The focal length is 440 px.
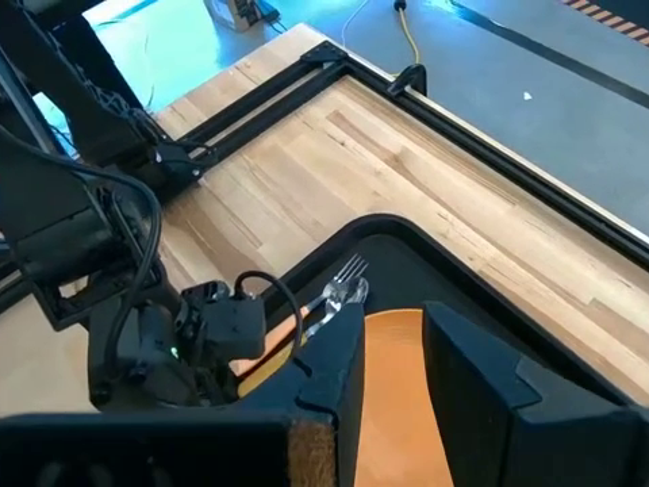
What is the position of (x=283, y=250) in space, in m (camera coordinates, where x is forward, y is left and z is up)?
(0.597, 0.054, -0.010)

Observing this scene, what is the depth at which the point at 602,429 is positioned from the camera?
0.131 ft

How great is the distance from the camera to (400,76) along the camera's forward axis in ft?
2.239

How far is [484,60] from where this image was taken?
196.4cm

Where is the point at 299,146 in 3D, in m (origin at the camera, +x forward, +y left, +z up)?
(0.690, 0.037, 0.151)

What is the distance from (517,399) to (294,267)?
500 millimetres

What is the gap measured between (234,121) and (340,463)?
2.384 feet

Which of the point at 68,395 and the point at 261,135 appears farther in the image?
the point at 261,135

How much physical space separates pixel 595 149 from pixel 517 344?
147.8cm

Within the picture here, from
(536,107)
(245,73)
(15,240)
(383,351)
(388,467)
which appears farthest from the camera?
(536,107)

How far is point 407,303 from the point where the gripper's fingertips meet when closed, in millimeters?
428

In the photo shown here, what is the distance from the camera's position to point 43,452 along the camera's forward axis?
36 mm

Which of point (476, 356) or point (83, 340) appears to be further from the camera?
point (83, 340)

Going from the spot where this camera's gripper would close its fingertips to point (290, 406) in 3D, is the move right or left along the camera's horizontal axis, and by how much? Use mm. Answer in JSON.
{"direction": "left", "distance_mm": 23}

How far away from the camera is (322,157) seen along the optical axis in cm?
67.0

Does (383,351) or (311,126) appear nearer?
(383,351)

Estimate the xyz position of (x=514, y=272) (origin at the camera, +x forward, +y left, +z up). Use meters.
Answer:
(0.522, -0.234, -0.036)

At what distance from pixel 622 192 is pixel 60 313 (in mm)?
1731

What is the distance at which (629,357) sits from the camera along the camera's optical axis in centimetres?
44.7

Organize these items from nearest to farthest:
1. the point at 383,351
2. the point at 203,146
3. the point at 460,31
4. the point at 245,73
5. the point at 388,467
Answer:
the point at 388,467 < the point at 383,351 < the point at 203,146 < the point at 245,73 < the point at 460,31

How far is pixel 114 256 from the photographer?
1.044 feet

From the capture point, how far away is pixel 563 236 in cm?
53.3

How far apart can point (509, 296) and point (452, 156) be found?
0.751ft

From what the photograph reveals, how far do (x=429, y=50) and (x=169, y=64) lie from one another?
1.293 metres

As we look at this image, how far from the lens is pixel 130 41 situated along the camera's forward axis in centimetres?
242.9

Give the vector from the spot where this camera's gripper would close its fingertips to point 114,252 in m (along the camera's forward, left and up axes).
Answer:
(0.207, 0.164, 0.013)

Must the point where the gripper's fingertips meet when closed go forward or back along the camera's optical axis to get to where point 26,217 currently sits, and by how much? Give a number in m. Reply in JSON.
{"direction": "forward", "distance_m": 0.192}
